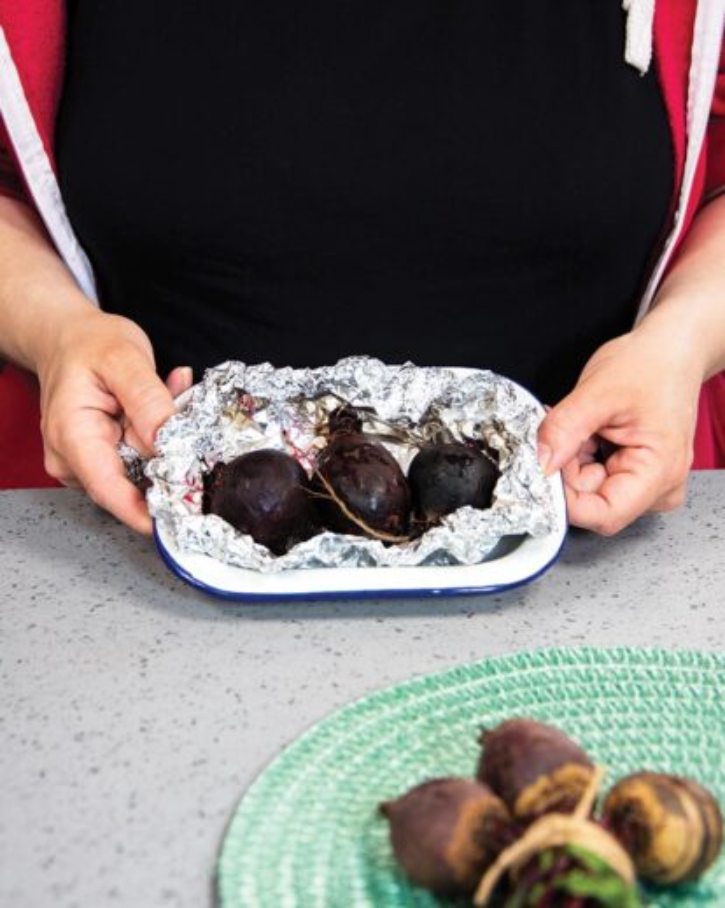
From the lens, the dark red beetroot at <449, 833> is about 68 cm away.
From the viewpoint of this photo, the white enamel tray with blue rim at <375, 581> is 84 cm away.
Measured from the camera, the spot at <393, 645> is 84 cm away.
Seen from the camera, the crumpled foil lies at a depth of 95 cm.
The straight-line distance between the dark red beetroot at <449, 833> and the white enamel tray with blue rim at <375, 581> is 18 cm.
